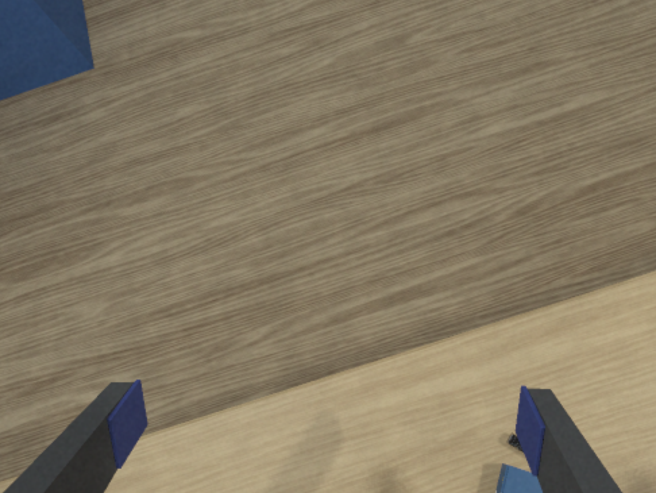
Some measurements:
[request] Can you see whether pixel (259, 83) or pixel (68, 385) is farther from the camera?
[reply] My answer is pixel (259, 83).
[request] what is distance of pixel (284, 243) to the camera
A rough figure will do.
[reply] The camera is 119 cm from pixel (284, 243).
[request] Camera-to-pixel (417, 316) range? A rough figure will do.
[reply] I'd estimate 108 cm.
